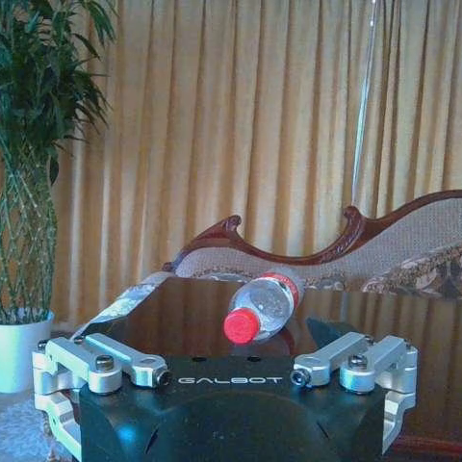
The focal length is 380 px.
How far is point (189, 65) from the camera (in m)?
2.347
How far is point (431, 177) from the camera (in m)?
2.278
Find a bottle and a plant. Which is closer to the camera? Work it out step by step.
Bottle: pixel (262, 305), depth ≈ 41.8 cm
Plant: pixel (29, 91), depth ≈ 170.0 cm
Comparison: 41.8 < 170.0
Closer: bottle
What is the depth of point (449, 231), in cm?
169.4
